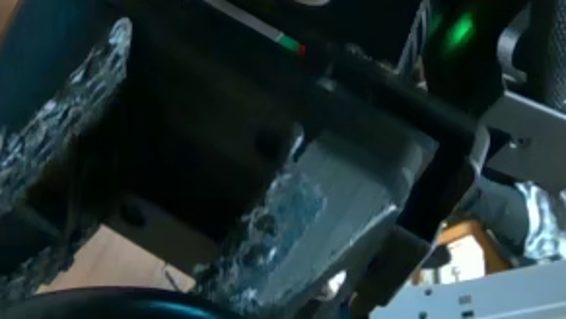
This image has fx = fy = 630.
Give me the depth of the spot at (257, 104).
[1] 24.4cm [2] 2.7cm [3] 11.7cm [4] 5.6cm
[3]
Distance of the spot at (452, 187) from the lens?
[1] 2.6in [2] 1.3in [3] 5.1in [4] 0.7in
[3]
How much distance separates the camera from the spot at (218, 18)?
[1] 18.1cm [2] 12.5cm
[2]
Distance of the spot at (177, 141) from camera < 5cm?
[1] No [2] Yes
[1]
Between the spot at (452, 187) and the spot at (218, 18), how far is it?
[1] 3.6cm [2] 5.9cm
[2]
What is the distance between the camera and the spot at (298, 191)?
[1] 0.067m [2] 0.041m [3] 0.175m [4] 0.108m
[4]
